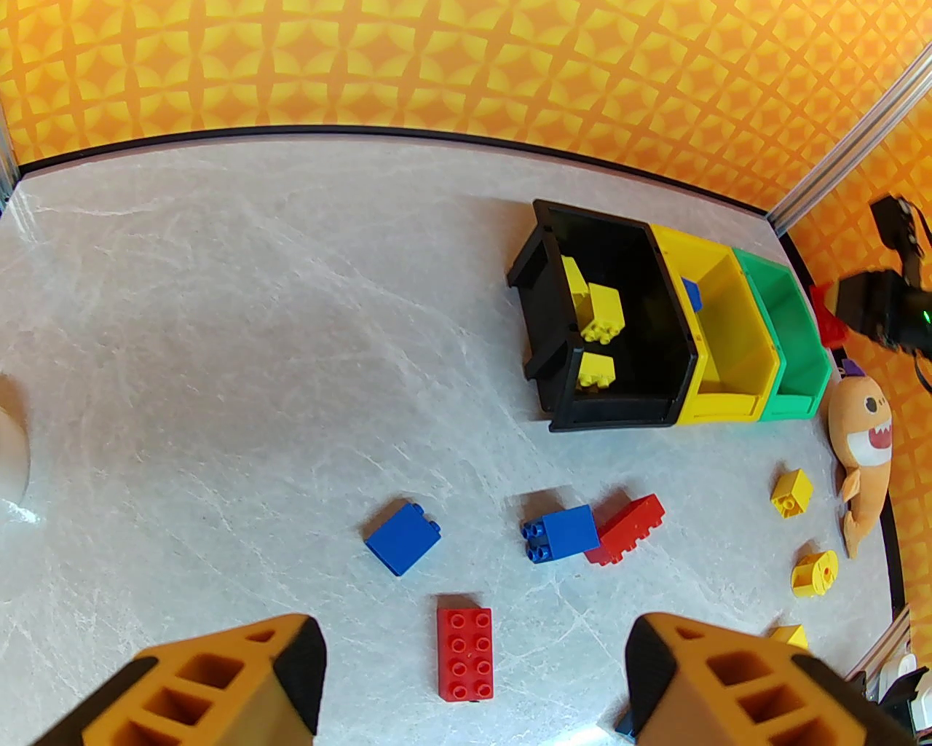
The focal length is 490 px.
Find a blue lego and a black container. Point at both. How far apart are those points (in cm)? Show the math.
Blue lego: at (403, 540), depth ≈ 29.9 cm
Black container: at (616, 252), depth ≈ 43.0 cm
Offset across the image ≈ 28.8 cm
Depth offset = 43.0 − 29.9 = 13.1 cm
Distance = √(offset across the image² + depth offset²) = √(28.8² + 13.1²) = 31.6 cm
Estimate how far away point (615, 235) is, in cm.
40.9
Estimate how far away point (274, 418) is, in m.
0.321
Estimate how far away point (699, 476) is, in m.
0.408
